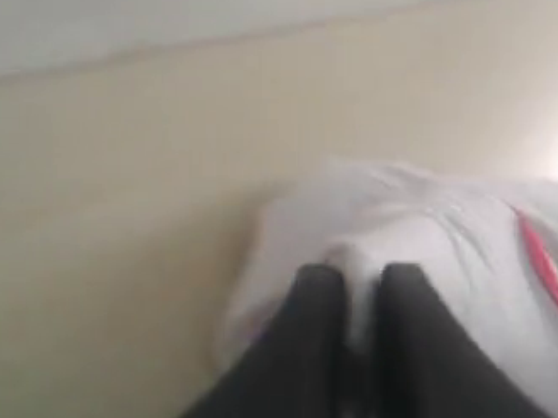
Query: Quick one: depth of the point at (267,143), in cm?
Result: 43.4 cm.
Query: Pick the nearer of the point at (332,362) and the point at (361,318).
Result: The point at (332,362).
Query: distance from camera to the point at (245,155), in cm?
Result: 42.2 cm.
